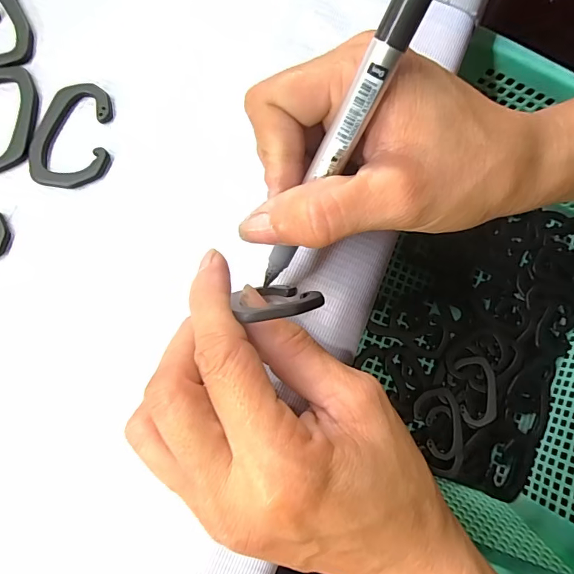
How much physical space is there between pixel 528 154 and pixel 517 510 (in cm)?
30.3

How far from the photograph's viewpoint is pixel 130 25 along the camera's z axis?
208 millimetres

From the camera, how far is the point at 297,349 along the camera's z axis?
14.1 centimetres

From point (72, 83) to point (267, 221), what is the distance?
0.14m

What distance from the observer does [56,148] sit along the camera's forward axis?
0.19 m

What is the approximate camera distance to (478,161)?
0.430 feet

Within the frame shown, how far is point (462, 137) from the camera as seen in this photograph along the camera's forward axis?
12.9 cm

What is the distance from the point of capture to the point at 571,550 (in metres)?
0.28

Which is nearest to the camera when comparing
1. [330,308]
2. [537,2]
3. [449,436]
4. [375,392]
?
[375,392]

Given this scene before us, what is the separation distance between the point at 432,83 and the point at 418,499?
0.429 ft

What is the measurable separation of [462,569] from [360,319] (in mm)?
96

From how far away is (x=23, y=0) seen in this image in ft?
0.68

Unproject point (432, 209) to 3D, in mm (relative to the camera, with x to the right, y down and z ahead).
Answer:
(47, -25, 132)

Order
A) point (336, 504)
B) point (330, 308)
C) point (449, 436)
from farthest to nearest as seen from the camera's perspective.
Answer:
1. point (449, 436)
2. point (330, 308)
3. point (336, 504)

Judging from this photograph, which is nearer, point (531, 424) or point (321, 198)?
point (321, 198)

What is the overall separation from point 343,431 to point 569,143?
0.13 m

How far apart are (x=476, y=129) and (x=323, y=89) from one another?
0.165 feet

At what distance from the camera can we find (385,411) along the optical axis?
13.7 centimetres

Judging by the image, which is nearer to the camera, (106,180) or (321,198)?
(321,198)

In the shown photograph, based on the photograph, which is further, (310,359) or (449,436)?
(449,436)

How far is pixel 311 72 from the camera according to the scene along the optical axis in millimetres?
130

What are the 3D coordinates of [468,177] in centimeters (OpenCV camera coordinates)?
(5.8, -3.5, 13.2)

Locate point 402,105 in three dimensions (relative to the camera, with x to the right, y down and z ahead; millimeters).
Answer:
(36, -56, 127)
